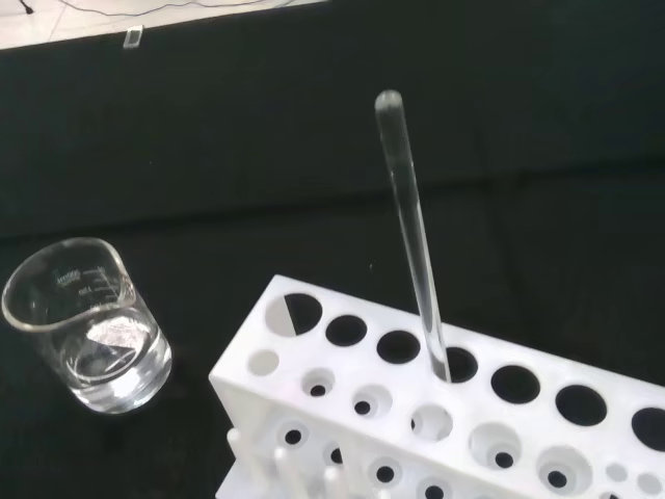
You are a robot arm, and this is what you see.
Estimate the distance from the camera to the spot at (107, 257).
Roughly 0.379 m
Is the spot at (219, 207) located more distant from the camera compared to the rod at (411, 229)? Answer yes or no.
Yes
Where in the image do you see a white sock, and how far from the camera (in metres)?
No white sock in this image
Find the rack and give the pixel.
(343, 416)
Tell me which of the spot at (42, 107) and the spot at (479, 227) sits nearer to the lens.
The spot at (479, 227)
